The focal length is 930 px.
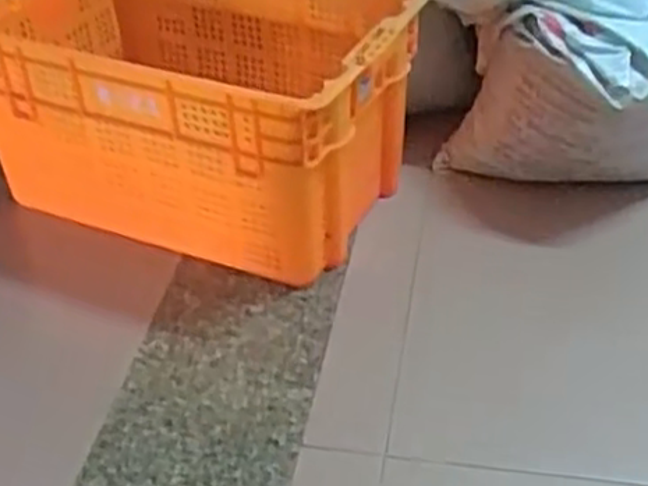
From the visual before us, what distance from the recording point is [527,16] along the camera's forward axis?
1447 mm

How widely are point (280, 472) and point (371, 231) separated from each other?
2.061 feet

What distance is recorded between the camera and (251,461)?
43.81 inches

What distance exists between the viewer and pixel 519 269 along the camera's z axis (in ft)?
5.14

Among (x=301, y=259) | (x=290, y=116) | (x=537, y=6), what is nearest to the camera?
(x=290, y=116)

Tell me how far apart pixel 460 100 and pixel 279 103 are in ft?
2.04

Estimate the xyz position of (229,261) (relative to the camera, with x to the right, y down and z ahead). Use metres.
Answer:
(-0.141, 0.028, 1.404)

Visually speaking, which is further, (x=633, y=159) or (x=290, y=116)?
(x=633, y=159)

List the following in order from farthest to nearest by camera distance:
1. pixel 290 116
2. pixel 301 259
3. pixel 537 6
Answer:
pixel 537 6 > pixel 301 259 > pixel 290 116

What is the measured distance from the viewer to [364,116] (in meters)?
1.33

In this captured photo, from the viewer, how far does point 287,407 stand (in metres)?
1.19

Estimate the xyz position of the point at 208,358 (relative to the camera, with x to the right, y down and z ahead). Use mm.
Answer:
(-156, 157, 1269)

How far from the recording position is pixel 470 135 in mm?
1559

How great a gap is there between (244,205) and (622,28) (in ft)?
2.18

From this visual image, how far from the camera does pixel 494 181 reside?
5.193 ft

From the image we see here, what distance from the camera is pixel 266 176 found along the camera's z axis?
4.128 ft

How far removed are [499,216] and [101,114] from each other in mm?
661

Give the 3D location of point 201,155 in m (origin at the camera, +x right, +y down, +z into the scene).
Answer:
(-0.168, -0.120, 1.294)

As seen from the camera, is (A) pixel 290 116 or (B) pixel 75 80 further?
(B) pixel 75 80

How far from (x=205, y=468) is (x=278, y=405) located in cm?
12.9

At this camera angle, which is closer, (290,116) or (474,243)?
(290,116)

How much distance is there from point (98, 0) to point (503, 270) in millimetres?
839

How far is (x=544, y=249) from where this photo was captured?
5.012 feet
